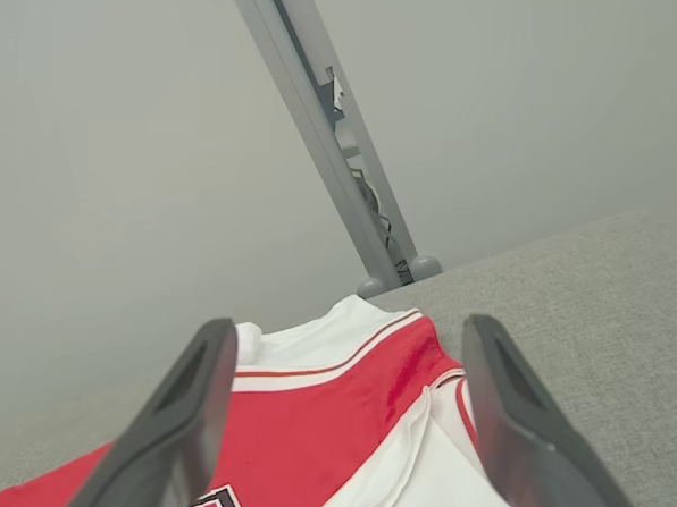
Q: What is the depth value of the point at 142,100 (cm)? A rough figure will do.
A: 65 cm
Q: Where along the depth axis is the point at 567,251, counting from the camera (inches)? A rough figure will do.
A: 15 in
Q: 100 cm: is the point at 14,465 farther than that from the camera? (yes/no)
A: No
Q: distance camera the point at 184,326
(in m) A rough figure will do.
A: 0.79 m
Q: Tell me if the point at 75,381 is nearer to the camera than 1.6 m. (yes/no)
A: Yes
